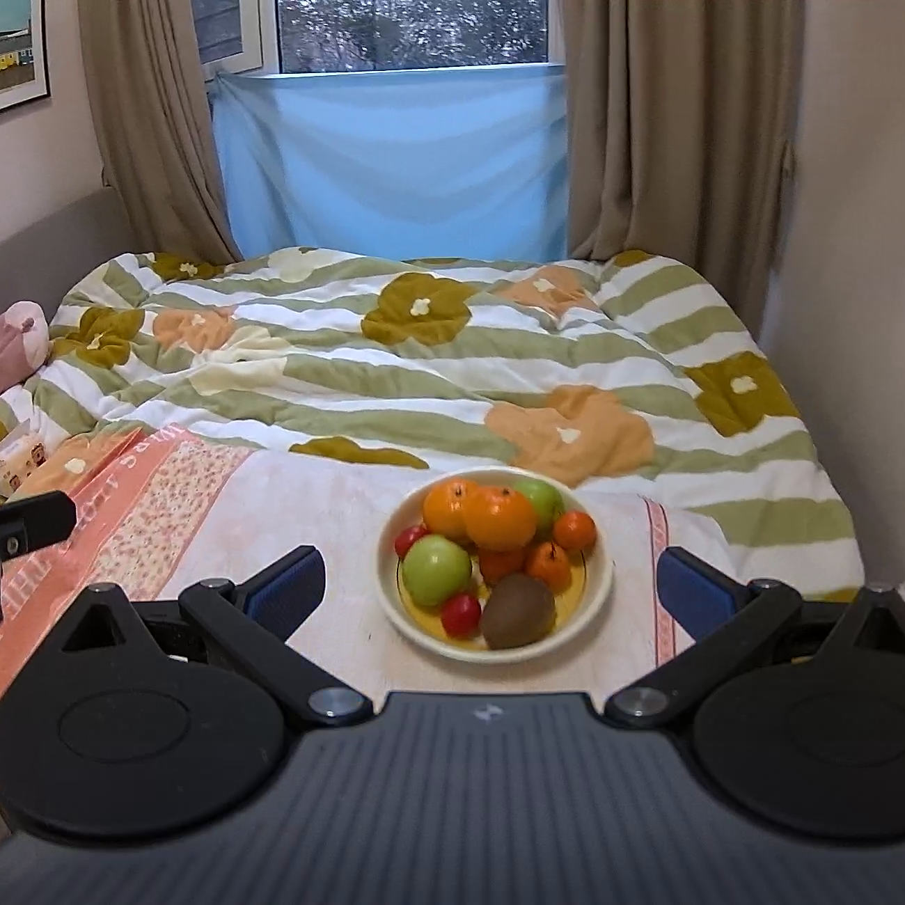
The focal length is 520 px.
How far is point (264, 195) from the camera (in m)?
1.503
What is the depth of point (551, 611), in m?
0.374
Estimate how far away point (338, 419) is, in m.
0.894
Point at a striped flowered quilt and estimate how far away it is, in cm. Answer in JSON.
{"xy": [619, 375], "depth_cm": 92.2}
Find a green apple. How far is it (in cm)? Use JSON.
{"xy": [434, 567], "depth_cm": 38.5}
